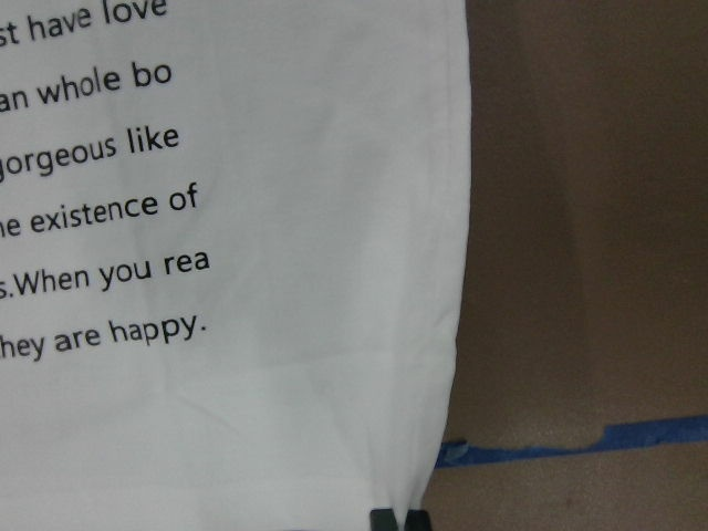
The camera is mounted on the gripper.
> Let me know the depth of pixel [562, 298].
a) 3.4 inches b) 7.3 inches
b) 7.3 inches
> Given 9 inches, is pixel [273, 194] nearer the camera than that?
a) Yes b) No
a) Yes
> Please report the distance between the lens and pixel [522, 21].
a) 6.9 inches b) 11.7 inches
a) 6.9 inches
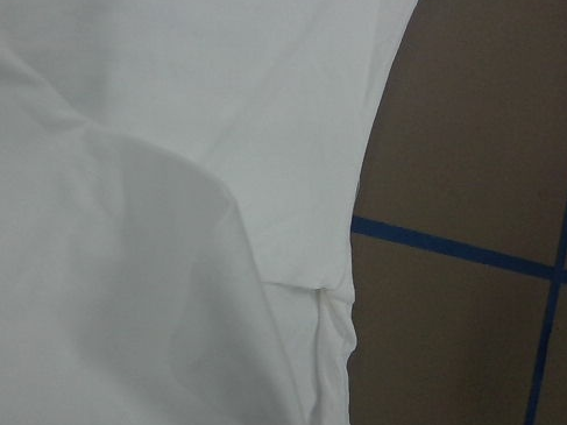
> Let me know the depth of pixel [399, 111].
a) 6.3 inches b) 12.8 inches
b) 12.8 inches
> Given 8.1 inches, is pixel [360, 363] nearer the camera than that?
a) No b) Yes
a) No
> Please report the distance between the lens and pixel [151, 196].
a) 18.3 inches b) 34.6 inches c) 9.7 inches
c) 9.7 inches
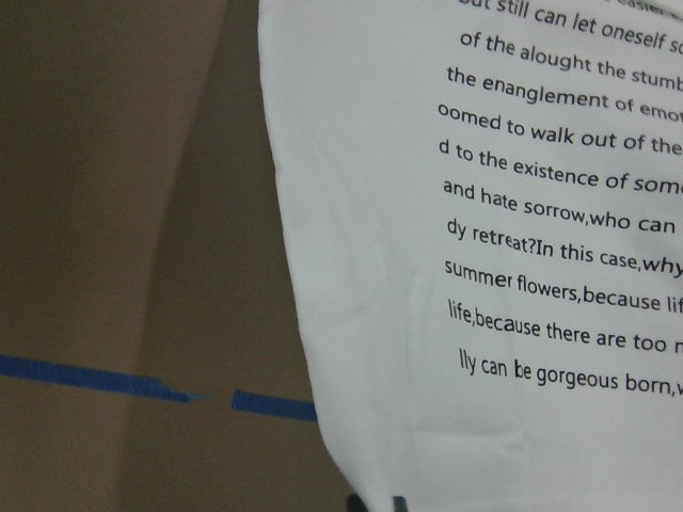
> Let me know the depth of pixel [660, 237].
a) 16.4 inches b) 4.9 inches c) 11.0 inches d) 7.3 inches
c) 11.0 inches
> Given 5 inches, is pixel [458, 100] nearer the camera than that?
a) No b) Yes
a) No
> Please report the distance between the lens and pixel [524, 460].
a) 6.9 inches b) 4.9 inches c) 9.8 inches d) 3.5 inches
c) 9.8 inches
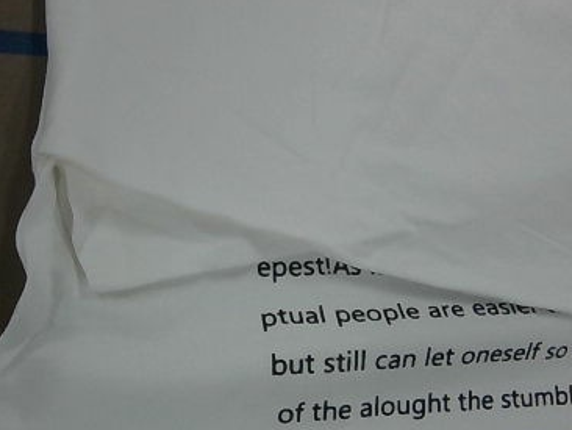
> Let me know the depth of pixel [232, 271].
a) 12.1 inches b) 6.5 inches
a) 12.1 inches
> Given 30 inches, is pixel [482, 355] nearer the camera than that?
a) No b) Yes
b) Yes
> Please report the distance between the lens and pixel [128, 232].
a) 58.2 inches b) 11.6 inches c) 34.0 inches d) 19.9 inches
b) 11.6 inches
